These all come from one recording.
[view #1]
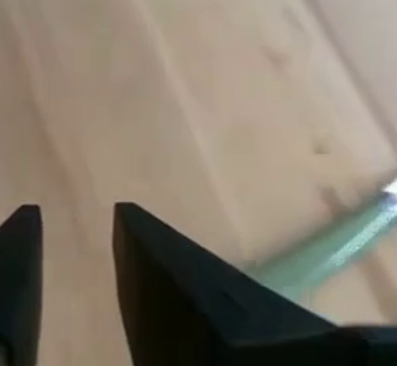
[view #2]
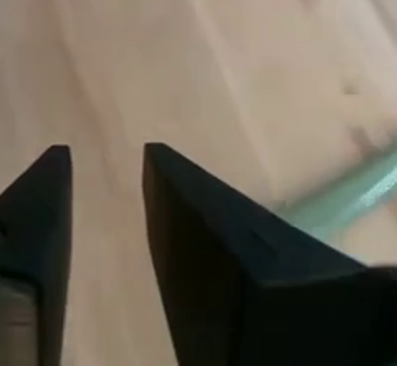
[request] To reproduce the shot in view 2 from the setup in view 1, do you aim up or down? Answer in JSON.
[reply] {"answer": "down"}
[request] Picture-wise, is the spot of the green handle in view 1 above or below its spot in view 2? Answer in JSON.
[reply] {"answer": "below"}
